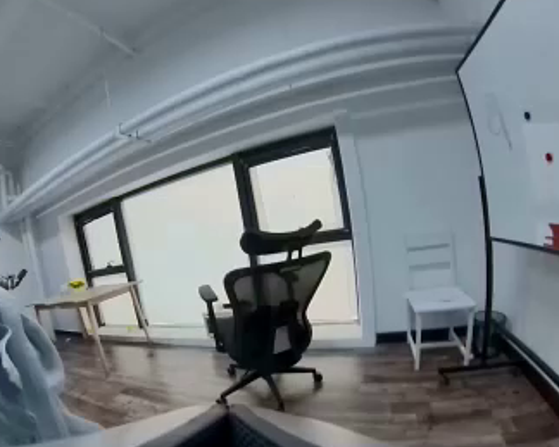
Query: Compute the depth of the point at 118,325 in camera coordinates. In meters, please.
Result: It's 2.92m away.
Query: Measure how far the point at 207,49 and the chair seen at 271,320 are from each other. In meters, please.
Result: Just about 2.22m.
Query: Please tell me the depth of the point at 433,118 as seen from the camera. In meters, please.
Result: 1.83m.
